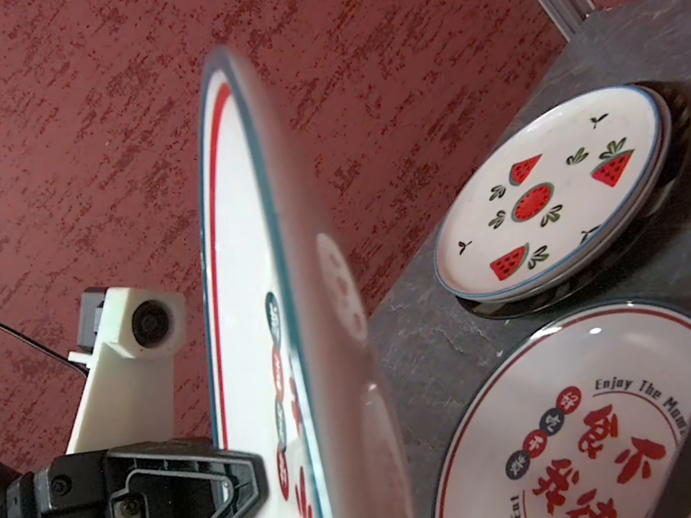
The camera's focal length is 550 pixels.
### Which object lies further away from the lens, the spot at pixel (380, 203) or the spot at pixel (2, 160)? Answer in a sentence.
Between the spot at pixel (2, 160) and the spot at pixel (380, 203), the one that lies farther from the camera is the spot at pixel (380, 203).

### From where this photo was taken, how far away is the spot at pixel (549, 384), in millimeters? Answer in a sentence.
The spot at pixel (549, 384) is at a depth of 337 millimetres.

### If I'm looking through this camera, how far away is the spot at pixel (193, 464), in millimeters? Answer in a sentence.
The spot at pixel (193, 464) sits 226 millimetres from the camera.

### I want to know how far the spot at pixel (380, 203) is from the spot at pixel (549, 384). I need it in millimeters. Answer in a sentence.
In the real scene, the spot at pixel (380, 203) and the spot at pixel (549, 384) are separated by 398 millimetres, point to point.

### Could you estimate how far the spot at pixel (11, 153) is from the camera, in millimeters? Answer in a sentence.
The distance from the camera to the spot at pixel (11, 153) is 598 millimetres.

### Depth reading at the spot at pixel (220, 234), in millimeters? Answer in a sentence.
In camera coordinates, the spot at pixel (220, 234) has a depth of 187 millimetres.

### Please tell me the depth of the spot at pixel (220, 211) as seen from the camera. I need it in millimeters. Answer in a sentence.
Along the camera's viewing axis, the spot at pixel (220, 211) is 178 millimetres out.

